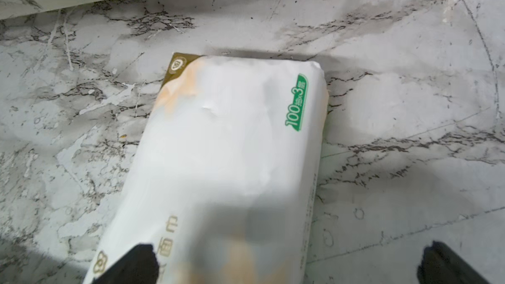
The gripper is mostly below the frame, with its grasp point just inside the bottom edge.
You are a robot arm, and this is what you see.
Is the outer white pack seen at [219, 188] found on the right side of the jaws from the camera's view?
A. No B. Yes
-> A. No
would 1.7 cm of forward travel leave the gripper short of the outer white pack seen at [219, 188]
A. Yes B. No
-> A. Yes
